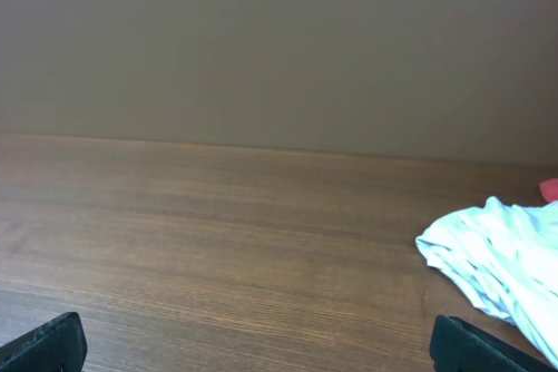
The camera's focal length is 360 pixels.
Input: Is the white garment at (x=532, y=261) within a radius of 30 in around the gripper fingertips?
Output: Yes.
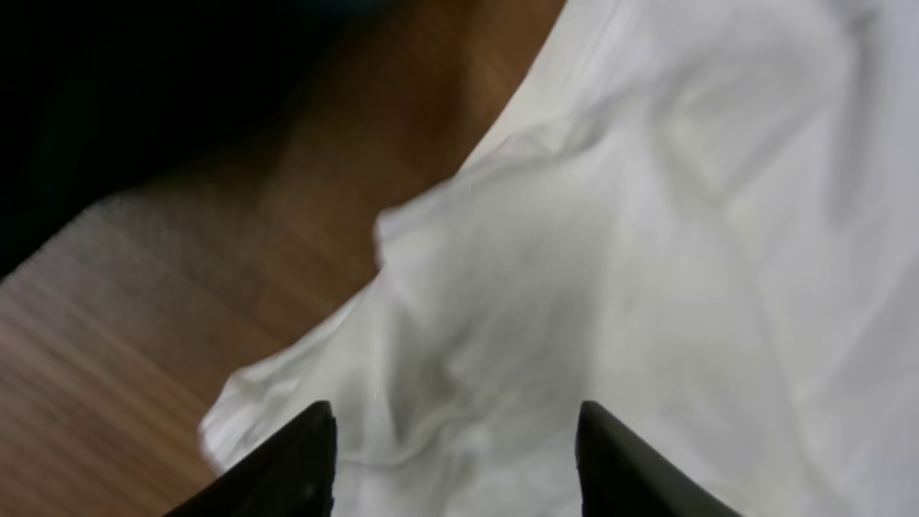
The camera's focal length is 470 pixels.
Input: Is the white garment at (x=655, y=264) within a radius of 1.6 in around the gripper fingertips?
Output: No.
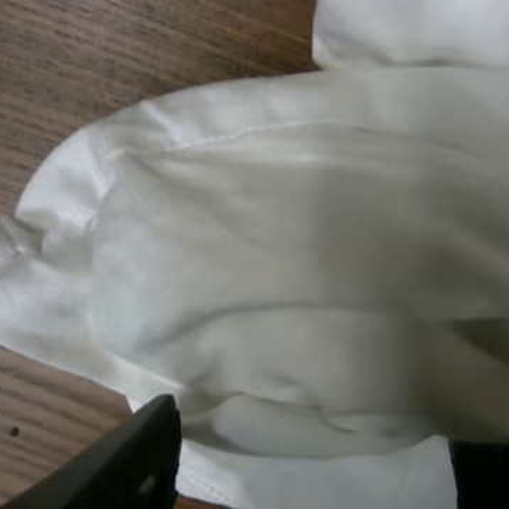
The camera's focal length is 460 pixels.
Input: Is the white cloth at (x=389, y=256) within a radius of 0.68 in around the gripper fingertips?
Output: No.
